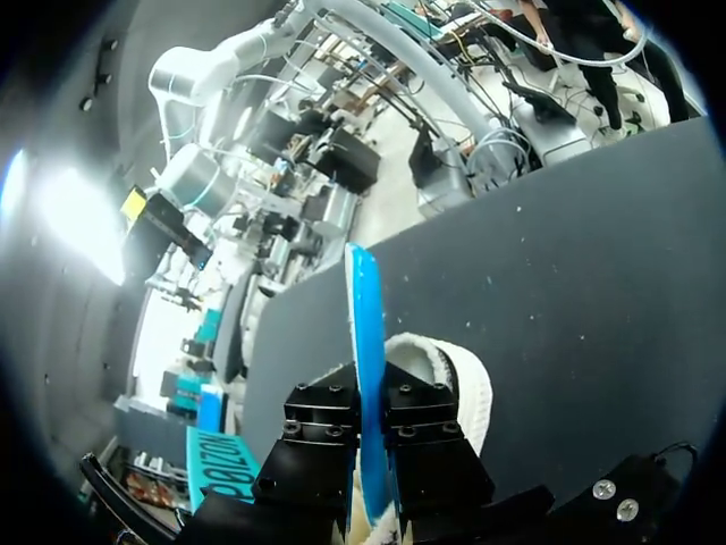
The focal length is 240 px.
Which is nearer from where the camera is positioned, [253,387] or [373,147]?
[253,387]

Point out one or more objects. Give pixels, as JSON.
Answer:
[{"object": "blue insole", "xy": [363, 308]}]

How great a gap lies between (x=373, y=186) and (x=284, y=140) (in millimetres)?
951

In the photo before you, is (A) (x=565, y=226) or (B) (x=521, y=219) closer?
(A) (x=565, y=226)

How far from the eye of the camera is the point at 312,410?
0.249ft

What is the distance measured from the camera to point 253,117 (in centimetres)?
382.0

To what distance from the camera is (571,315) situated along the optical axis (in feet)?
0.355

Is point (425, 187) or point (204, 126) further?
point (204, 126)

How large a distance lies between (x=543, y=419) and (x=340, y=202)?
2.024 m

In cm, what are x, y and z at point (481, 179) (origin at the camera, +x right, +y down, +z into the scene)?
(43.8, -38.9, 81.2)

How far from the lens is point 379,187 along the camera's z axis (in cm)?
195.8

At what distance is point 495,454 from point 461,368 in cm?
7.2

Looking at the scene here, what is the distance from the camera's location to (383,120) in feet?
8.748

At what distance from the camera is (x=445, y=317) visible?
18.6 centimetres

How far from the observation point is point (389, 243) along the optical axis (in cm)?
28.6

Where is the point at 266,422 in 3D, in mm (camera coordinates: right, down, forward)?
(-205, 285, 382)

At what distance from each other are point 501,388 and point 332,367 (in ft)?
0.670

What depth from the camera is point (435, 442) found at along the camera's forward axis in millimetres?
62
